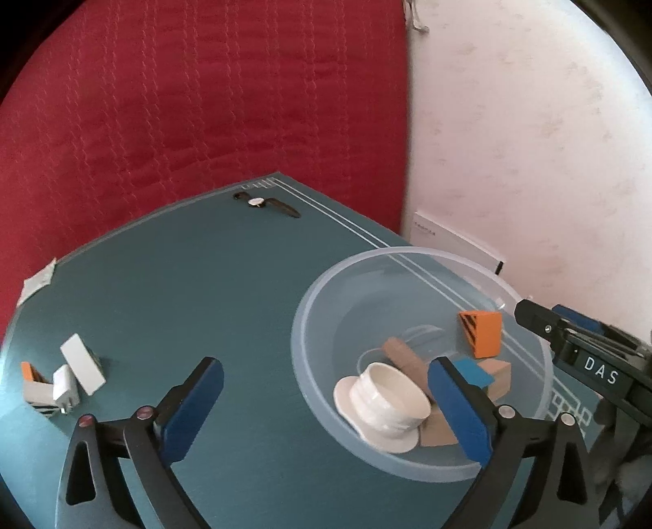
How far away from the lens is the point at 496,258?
649mm

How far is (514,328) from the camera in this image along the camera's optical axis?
0.657 feet

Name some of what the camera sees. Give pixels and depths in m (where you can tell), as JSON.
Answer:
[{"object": "white cup", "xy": [391, 401], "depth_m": 0.120}, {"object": "teal worktop", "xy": [183, 293], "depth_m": 0.257}, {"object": "orange block", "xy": [483, 332], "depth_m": 0.190}, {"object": "watch", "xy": [261, 202], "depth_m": 0.421}, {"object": "clear bowl", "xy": [310, 309]}]

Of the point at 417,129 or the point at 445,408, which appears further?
the point at 417,129

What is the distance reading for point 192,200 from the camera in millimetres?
484

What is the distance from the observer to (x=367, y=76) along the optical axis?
540 mm

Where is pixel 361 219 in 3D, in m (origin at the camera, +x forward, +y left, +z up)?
(0.379, -0.053, 0.103)

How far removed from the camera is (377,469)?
0.417 feet

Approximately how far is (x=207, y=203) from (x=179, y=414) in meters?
0.487

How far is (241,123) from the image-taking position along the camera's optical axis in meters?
0.477

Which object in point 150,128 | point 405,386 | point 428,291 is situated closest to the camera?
point 405,386

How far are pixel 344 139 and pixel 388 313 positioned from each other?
60.2 centimetres

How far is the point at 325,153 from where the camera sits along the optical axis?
63.2 cm

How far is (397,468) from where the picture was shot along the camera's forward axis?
0.338 ft

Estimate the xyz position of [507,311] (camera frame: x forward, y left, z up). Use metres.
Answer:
(0.208, -0.186, -0.027)

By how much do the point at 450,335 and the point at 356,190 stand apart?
64.8 cm

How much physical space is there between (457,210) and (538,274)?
34.3cm

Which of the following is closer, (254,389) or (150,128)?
(254,389)
